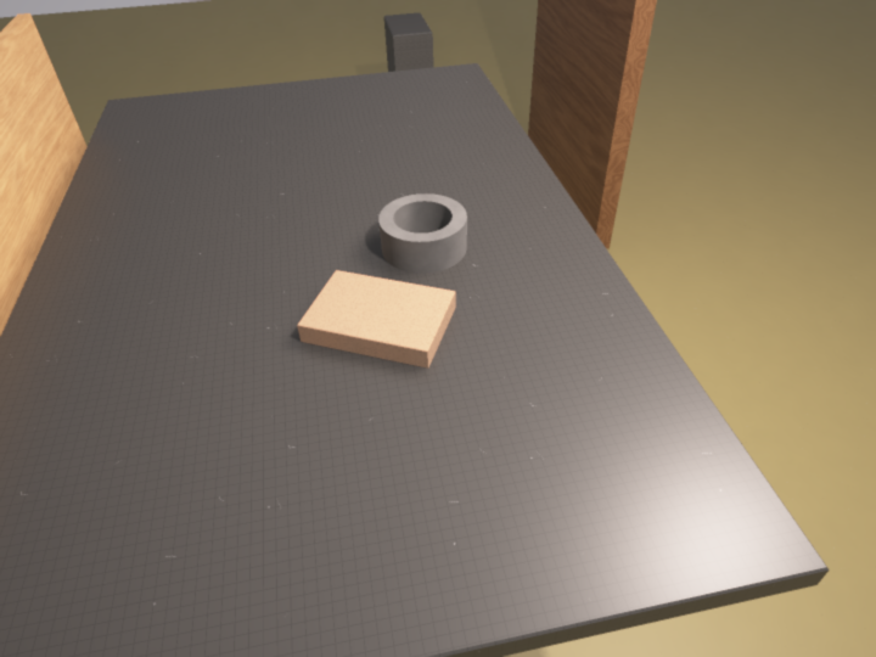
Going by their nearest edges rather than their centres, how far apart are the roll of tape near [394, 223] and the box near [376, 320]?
2 inches
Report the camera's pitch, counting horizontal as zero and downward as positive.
42°
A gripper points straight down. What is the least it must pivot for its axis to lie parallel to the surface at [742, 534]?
90°
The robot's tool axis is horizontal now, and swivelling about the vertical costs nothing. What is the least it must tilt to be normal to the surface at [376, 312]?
90°
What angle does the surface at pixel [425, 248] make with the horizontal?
90°
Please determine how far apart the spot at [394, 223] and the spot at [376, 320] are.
6 inches
